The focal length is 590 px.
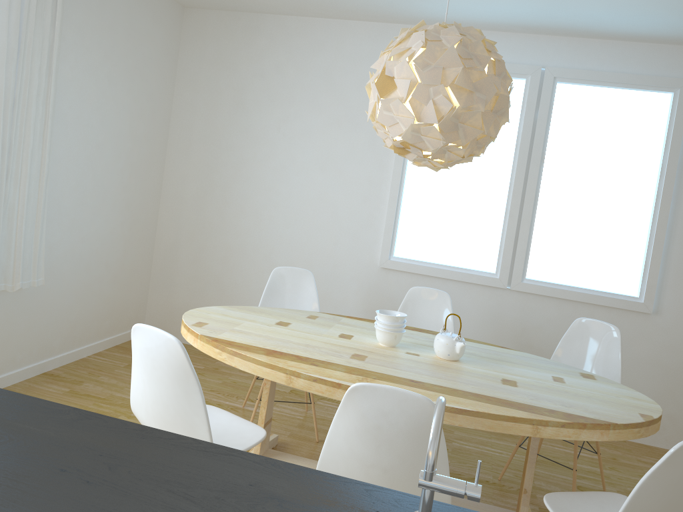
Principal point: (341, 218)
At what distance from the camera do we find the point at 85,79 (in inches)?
148

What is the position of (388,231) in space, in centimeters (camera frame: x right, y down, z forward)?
(35, 10, 437)

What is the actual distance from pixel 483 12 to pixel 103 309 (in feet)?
11.1

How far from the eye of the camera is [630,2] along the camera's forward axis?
10.9 feet

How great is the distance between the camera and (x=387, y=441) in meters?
1.73

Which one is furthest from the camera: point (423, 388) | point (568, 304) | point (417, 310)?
point (568, 304)

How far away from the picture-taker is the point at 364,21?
4432 millimetres

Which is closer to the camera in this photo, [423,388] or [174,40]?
[423,388]

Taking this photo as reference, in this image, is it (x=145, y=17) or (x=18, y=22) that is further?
(x=145, y=17)

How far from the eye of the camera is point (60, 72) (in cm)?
354

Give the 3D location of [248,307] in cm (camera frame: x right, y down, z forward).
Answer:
(-51, 48, 323)

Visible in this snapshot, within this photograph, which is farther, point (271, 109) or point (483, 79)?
point (271, 109)

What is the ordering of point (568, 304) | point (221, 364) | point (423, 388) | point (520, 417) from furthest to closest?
point (221, 364) > point (568, 304) > point (423, 388) > point (520, 417)

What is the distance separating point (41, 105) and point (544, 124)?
3207 millimetres

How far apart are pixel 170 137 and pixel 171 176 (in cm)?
32

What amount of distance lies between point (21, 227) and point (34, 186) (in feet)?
0.84

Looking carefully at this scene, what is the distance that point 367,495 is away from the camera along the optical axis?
97cm

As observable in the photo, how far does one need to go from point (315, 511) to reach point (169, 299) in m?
4.18

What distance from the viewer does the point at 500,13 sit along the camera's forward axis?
3.82 meters

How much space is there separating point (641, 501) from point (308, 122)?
3.44m

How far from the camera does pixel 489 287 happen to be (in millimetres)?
4257

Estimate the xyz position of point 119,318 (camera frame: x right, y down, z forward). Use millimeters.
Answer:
(-1706, 766, 4540)

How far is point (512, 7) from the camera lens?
12.0ft
